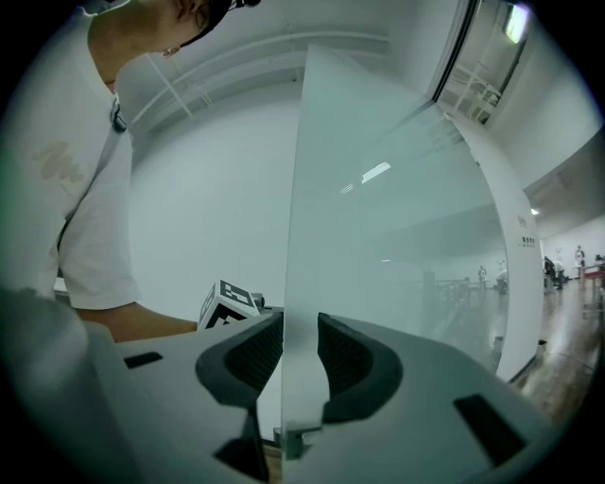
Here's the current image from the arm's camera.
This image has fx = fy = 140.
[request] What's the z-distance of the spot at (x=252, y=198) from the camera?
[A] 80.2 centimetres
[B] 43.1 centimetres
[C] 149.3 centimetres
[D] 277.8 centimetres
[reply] [A]
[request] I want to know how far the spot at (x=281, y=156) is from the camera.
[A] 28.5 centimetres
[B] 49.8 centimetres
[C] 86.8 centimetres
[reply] [C]
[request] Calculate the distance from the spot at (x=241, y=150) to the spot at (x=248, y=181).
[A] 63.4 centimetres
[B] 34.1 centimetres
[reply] [B]
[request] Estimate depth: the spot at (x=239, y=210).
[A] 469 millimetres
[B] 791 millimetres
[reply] [B]
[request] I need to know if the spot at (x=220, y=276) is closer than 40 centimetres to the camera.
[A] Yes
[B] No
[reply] [B]
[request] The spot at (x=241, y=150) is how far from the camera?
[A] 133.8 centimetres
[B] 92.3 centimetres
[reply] [B]
